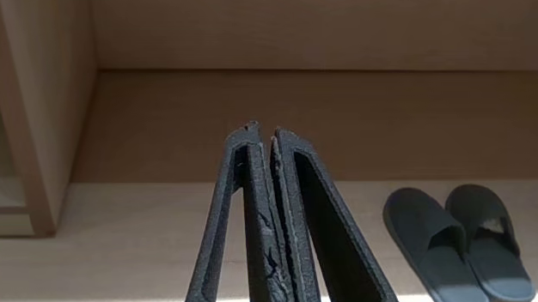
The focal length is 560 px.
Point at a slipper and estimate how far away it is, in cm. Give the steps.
Pixel: (425, 232)
Edges: (414, 270), (465, 236)
Size in pixels = √((465 - 414)² + (270 - 236)²) = 61 px
Actual size ≈ 10.3 cm
Depth = focal length · actual size / size in pixels = 560 · 10.3 / 61 = 94.6 cm
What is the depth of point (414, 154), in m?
1.142
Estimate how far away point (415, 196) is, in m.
1.000
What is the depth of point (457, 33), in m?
1.306
